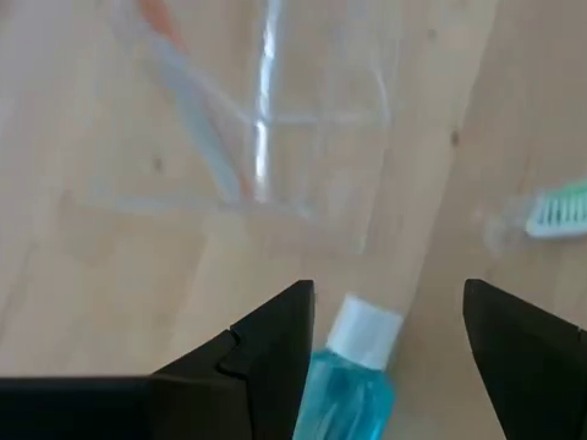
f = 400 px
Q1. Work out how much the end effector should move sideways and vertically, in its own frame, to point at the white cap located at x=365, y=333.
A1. 0.5 cm to the left / 3.5 cm down

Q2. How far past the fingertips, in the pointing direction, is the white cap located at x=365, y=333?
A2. Approximately 3.1 cm

